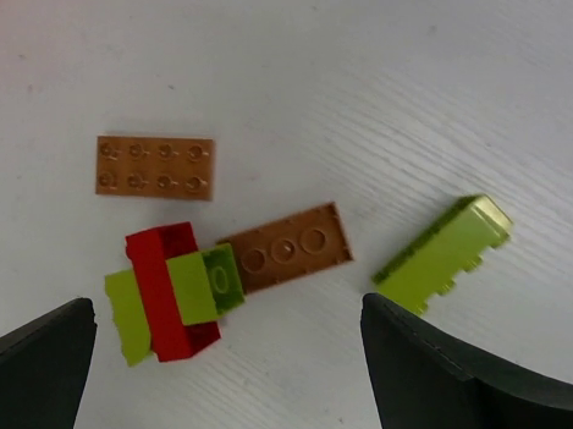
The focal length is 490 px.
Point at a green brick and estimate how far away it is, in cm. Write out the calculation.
Location: (124, 295)
Endpoints: (117, 272), (141, 359)
Apparent size = √((141 - 117)² + (359 - 272)²) = 90 px
True size ≈ 4.4 cm
Distance = focal length × true size / apparent size = 490 × 4.4 / 90 = 24.0 cm
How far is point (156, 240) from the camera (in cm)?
22.4
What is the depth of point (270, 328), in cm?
25.9
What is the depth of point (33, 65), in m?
0.269
